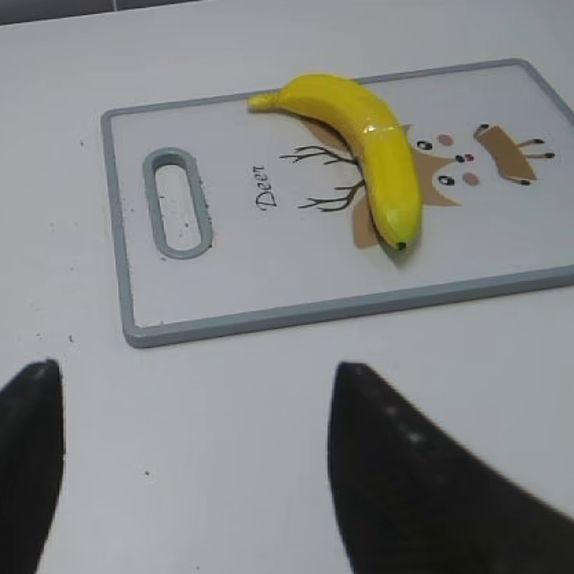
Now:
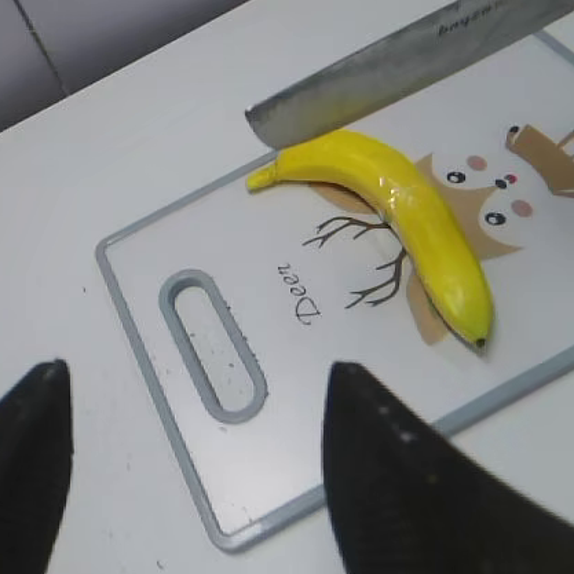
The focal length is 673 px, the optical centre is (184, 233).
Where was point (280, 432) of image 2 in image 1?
[211, 276]
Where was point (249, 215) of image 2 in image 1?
[243, 126]
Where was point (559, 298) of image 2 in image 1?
[478, 244]
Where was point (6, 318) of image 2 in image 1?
[5, 141]
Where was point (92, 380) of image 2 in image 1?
[64, 202]
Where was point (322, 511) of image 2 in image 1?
[225, 339]
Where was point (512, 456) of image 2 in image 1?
[399, 341]
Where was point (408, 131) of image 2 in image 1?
[397, 105]
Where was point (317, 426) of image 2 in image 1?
[244, 279]
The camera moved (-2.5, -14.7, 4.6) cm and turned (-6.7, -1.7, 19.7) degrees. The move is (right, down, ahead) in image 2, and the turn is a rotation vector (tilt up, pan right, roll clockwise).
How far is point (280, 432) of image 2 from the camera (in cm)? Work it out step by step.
In image 1: (211, 276)
Lens distortion: small
Without the rotation = (211, 276) rotated by (6.7, 1.7, -19.7) degrees = (230, 184)
Parallax in y = 184 − 432 = -248 px
Pixels from centre = 184 − 233 = -49 px
Depth = (focal length × move down − pixels from centre × move ahead) / parallax = (673 × (-14.7) − (-49) × 4.6) / (-248) = (-9893.1 − (-225.4)) / (-248) = -9667.7 / (-248) = 39.0 cm
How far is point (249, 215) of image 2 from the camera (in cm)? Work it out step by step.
In image 1: (243, 126)
Lens distortion: small
Without the rotation = (243, 126) rotated by (6.7, 1.7, -19.7) degrees = (210, 27)
Parallax in y = 27 − 215 = -188 px
Pixels from centre = 27 − 233 = -206 px
Depth = (focal length × move down − pixels from centre × move ahead) / parallax = (673 × (-14.7) − (-206) × 4.6) / (-188) = (-9893.1 − (-947.6)) / (-188) = -8945.5 / (-188) = 47.6 cm
